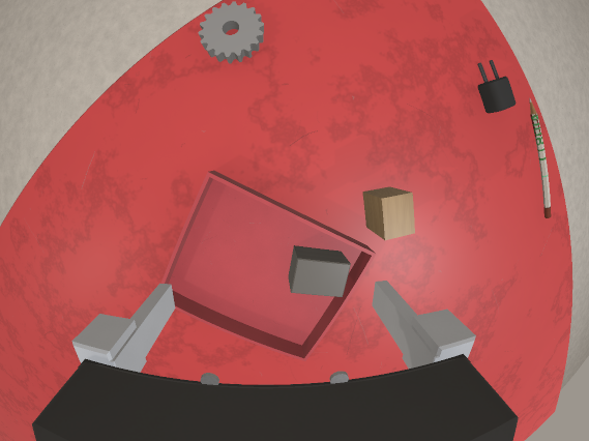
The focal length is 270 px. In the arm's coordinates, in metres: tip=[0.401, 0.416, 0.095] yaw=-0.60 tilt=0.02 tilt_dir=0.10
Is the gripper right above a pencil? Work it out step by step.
Pencil: pixel (541, 160)
Spot straight below the gripper: (271, 248)
Error right in the picture ≈ 0.301 m
Error up in the picture ≈ 0.074 m
Picture right, in the arm's axes = (cos(yaw), sin(yaw)) = (cos(-0.60), sin(-0.60)) = (0.825, -0.565)
Picture up, in the arm's axes = (-sin(yaw), cos(yaw)) = (0.565, 0.825)
Move = error right × picture right + error up × picture up = 0.301 × (0.825, -0.565) + 0.074 × (0.565, 0.825) = (0.290, -0.109) m
New position = tip + move = (0.401, 0.416) + (0.290, -0.109) = (0.691, 0.307) m
Distance to move = √(0.290² + (-0.109)²) = 0.310 m
Lined up (within 0.02 m)? 0.310 ≥ 0.02, so no
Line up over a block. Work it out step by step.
Block: pixel (318, 271)
Spot straight below the gripper: (271, 248)
Error right in the picture ≈ 0.031 m
Error up in the picture ≈ -0.008 m
Picture right, in the arm's axes = (cos(yaw), sin(yaw)) = (cos(-0.60), sin(-0.60)) = (0.825, -0.565)
Picture up, in the arm's axes = (-sin(yaw), cos(yaw)) = (0.565, 0.825)
Move = error right × picture right + error up × picture up = 0.031 × (0.825, -0.565) + (-0.008) × (0.565, 0.825) = (0.021, -0.024) m
New position = tip + move = (0.401, 0.416) + (0.021, -0.024) = (0.422, 0.392) m
Distance to move = √(0.021² + (-0.024)²) = 0.032 m
Lined up before moving (within 0.02 m)? 0.032 ≥ 0.02, so no
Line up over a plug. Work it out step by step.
Plug: pixel (495, 91)
Spot straight below the gripper: (271, 248)
Error right in the picture ≈ 0.196 m
Error up in the picture ≈ 0.131 m
Picture right, in the arm's axes = (cos(yaw), sin(yaw)) = (cos(-0.60), sin(-0.60)) = (0.825, -0.565)
Picture up, in the arm's axes = (-sin(yaw), cos(yaw)) = (0.565, 0.825)
Move = error right × picture right + error up × picture up = 0.196 × (0.825, -0.565) + 0.131 × (0.565, 0.825) = (0.236, -0.003) m
New position = tip + move = (0.401, 0.416) + (0.236, -0.003) = (0.637, 0.413) m
Distance to move = √(0.236² + (-0.003)²) = 0.236 m
Lined up before moving (within 0.02 m)? 0.236 ≥ 0.02, so no
